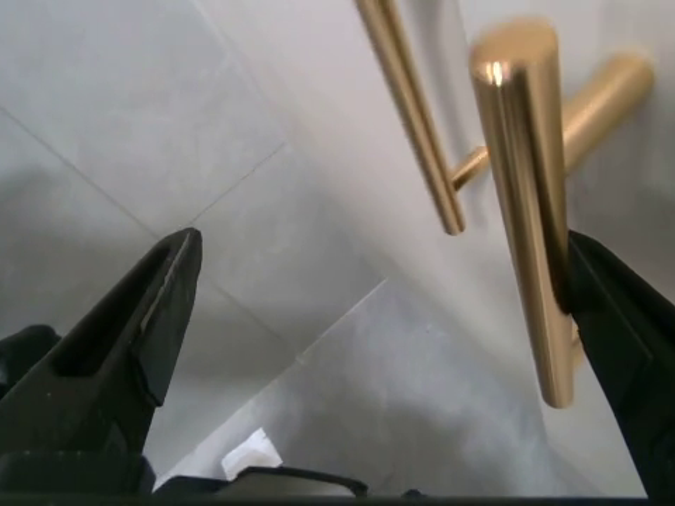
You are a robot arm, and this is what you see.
Of the two, pixel (425,315) and pixel (300,210), which one is farther back? Format: JSON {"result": "pixel (425,315)"}
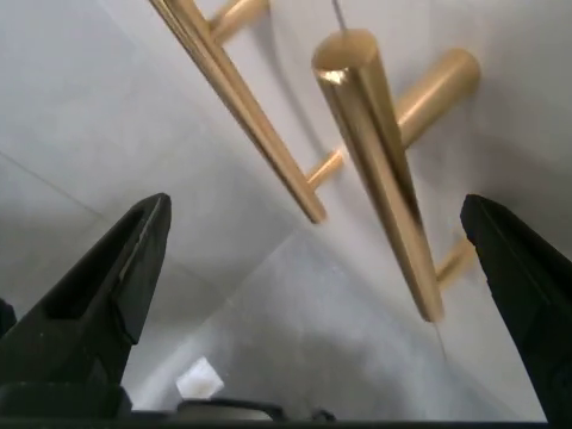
Of the two, pixel (342,373) and pixel (6,87), which one is farther back? Format: JSON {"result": "pixel (342,373)"}
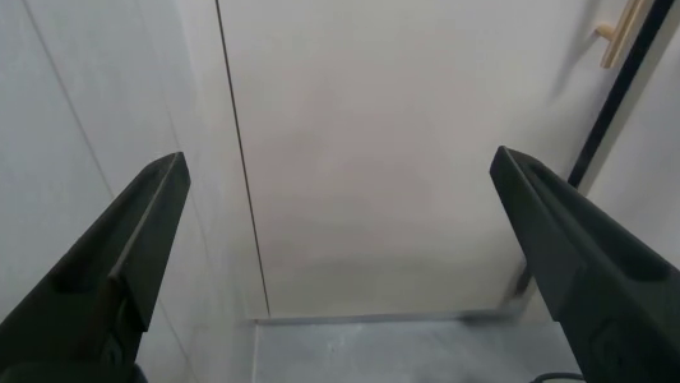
Of the two, pixel (338,133) and pixel (629,211), which one is farther back? Format: JSON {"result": "pixel (629,211)"}
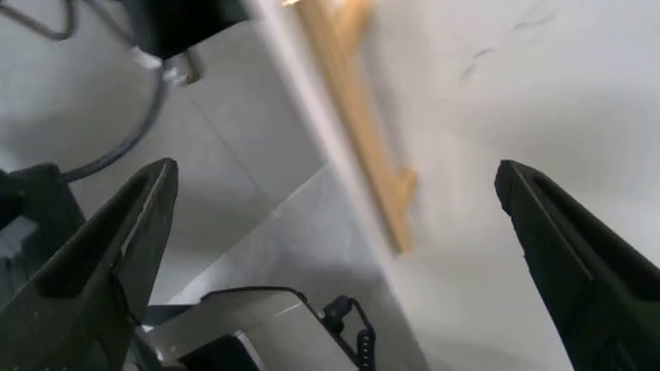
Of the two, pixel (405,350) and pixel (3,188), which one is farther back? Format: JSON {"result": "pixel (405,350)"}
